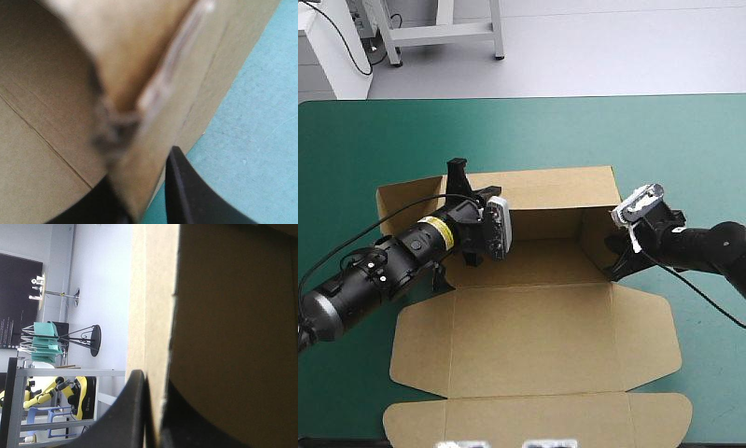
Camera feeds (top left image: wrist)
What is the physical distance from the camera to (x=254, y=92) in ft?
0.756

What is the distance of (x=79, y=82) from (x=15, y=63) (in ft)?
0.234

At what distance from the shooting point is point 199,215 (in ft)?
0.224

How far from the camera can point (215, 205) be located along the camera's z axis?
7.4cm

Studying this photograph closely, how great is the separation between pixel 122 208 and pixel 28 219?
0.165 m

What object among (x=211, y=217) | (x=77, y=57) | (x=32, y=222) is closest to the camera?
(x=211, y=217)

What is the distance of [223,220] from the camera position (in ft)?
0.216

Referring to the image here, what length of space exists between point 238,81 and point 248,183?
0.297 feet

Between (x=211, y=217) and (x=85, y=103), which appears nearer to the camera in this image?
(x=211, y=217)

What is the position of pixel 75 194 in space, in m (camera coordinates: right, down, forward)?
(-0.059, 0.066, 0.205)

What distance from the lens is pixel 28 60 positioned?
25.3cm

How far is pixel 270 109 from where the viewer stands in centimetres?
22.4

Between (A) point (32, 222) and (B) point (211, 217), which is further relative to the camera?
(A) point (32, 222)

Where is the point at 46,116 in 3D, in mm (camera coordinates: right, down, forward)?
(-94, 3, 230)

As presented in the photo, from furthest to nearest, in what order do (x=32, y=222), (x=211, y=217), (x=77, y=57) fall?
1. (x=77, y=57)
2. (x=32, y=222)
3. (x=211, y=217)

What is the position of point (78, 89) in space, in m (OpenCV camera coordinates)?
(-0.068, -0.022, 0.239)

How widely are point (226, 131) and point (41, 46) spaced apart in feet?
0.664

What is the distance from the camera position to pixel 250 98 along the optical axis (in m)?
0.229

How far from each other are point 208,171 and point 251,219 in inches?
5.65

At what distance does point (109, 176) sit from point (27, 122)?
169 mm

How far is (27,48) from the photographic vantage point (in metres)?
0.259

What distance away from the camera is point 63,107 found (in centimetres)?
23.2

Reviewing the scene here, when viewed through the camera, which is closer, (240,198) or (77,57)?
(240,198)
